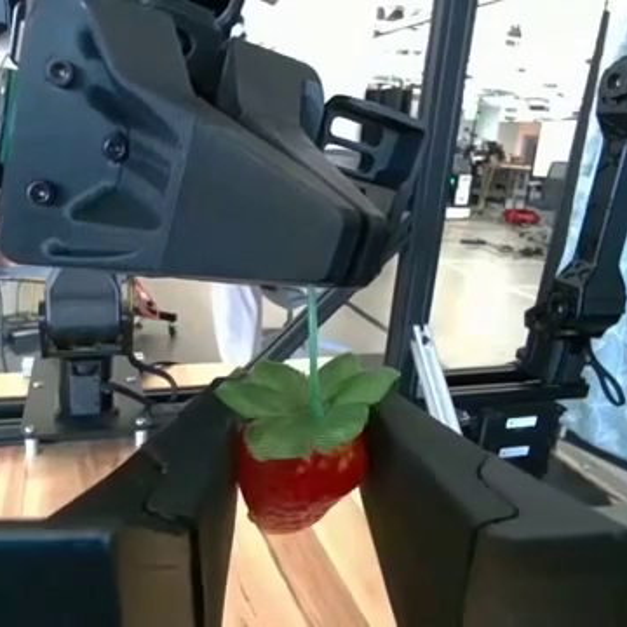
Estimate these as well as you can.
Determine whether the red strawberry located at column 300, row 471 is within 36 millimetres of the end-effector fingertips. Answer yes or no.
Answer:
Yes
